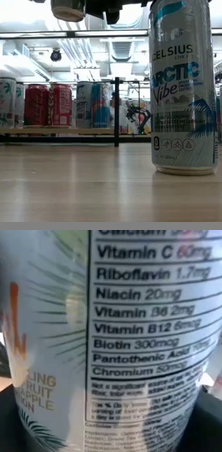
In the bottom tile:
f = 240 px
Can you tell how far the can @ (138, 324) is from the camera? Close to 5 centimetres.
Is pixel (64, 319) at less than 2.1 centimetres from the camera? No
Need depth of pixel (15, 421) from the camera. Around 7 centimetres.
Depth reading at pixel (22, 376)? Estimated at 6 centimetres.
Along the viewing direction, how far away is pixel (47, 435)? Its depth is about 6 centimetres.
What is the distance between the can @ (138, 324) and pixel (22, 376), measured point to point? approx 3 centimetres
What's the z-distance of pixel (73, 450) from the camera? I'd say 6 centimetres.
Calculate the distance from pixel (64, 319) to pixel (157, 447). Roughly 5 centimetres.
